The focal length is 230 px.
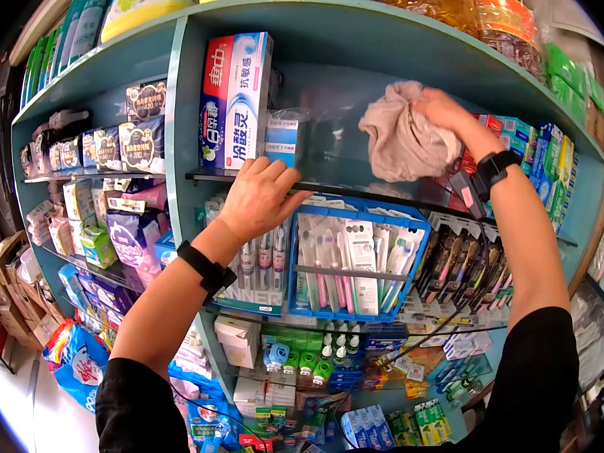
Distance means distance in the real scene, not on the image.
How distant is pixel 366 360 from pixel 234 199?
0.777 m

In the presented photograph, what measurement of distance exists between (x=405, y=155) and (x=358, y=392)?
89.8 cm

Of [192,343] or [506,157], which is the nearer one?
[506,157]

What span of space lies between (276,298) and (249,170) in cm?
24.9

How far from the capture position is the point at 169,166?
285 millimetres

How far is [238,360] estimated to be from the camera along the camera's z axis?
22.36 inches

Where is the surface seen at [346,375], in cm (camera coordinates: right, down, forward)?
(16.0, 53.8, 70.0)

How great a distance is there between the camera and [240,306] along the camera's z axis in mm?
448

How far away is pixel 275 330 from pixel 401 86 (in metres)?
0.690

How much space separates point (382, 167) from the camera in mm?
372

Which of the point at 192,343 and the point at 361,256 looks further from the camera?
the point at 192,343

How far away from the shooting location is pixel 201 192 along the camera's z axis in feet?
1.224

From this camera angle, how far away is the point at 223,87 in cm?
29.6

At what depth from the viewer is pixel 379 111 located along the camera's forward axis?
1.076 ft

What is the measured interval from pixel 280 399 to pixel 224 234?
0.629m

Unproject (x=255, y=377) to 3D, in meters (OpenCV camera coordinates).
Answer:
(-0.161, 0.509, 0.656)

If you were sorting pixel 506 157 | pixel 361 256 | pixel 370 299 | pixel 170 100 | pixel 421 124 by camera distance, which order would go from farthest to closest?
1. pixel 370 299
2. pixel 361 256
3. pixel 421 124
4. pixel 170 100
5. pixel 506 157

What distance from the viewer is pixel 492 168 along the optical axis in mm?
194

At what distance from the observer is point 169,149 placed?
275 millimetres

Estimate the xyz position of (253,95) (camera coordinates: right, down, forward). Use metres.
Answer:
(-0.071, -0.193, 0.297)

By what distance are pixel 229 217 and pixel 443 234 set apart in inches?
16.85

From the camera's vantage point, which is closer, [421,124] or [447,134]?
[447,134]

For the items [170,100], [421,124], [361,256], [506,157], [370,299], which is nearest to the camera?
[506,157]
